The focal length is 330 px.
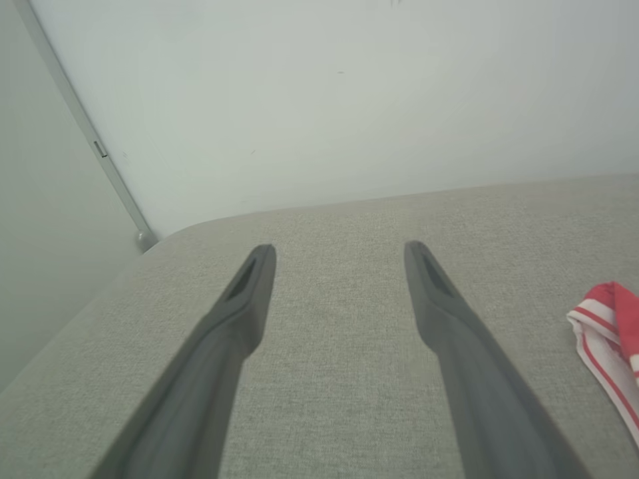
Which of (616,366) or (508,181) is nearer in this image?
(616,366)

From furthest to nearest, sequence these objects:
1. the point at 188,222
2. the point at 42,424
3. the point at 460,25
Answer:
the point at 188,222
the point at 460,25
the point at 42,424

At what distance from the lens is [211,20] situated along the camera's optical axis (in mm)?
580

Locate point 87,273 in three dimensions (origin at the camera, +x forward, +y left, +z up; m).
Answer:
(0.741, 0.493, -0.071)

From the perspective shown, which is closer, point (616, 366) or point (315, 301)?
point (616, 366)

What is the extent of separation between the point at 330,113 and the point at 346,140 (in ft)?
0.194

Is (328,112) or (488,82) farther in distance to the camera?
(328,112)

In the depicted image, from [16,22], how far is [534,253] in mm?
924

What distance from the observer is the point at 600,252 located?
0.255m

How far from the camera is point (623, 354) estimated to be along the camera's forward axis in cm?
17.8

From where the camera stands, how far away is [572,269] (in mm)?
248

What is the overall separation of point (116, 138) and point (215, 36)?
0.349m

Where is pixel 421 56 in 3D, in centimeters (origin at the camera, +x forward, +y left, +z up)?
(52.8, -17.4, 31.5)

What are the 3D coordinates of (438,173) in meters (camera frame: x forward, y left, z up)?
(0.633, -0.242, 0.133)

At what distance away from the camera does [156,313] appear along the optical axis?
13.62 inches

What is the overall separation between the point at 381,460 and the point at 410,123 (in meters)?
0.555

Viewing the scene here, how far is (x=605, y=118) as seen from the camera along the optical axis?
502 mm

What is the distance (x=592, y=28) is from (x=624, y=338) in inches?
21.48

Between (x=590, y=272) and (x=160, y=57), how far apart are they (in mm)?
759

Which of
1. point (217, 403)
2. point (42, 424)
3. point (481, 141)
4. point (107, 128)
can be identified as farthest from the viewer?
point (107, 128)

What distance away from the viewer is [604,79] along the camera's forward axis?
47.2 centimetres

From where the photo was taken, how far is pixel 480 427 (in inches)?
2.26

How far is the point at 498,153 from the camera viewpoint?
580mm
